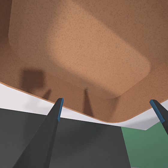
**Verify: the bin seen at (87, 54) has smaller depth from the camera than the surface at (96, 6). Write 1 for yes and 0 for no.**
0

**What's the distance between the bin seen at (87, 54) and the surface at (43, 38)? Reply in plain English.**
That's roughly 94 millimetres.

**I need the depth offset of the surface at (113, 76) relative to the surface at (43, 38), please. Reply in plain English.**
The surface at (113, 76) is farther by 57 millimetres.

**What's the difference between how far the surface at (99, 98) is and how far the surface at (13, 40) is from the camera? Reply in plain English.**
by 102 millimetres

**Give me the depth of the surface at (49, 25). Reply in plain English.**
Roughly 185 millimetres from the viewpoint.

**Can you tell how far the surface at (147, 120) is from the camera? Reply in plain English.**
Its depth is about 404 millimetres.

